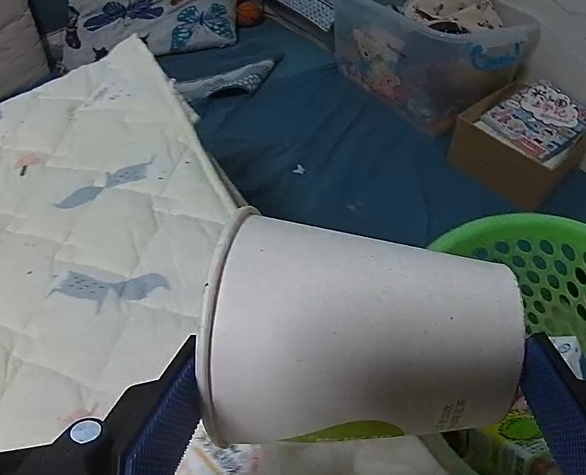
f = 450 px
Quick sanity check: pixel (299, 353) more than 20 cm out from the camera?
No.
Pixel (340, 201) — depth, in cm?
77 cm.
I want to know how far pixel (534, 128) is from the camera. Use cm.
77 cm.
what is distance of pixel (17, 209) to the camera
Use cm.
33 cm.
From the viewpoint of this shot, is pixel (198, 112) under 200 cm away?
Yes.
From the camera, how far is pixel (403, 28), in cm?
78 cm.
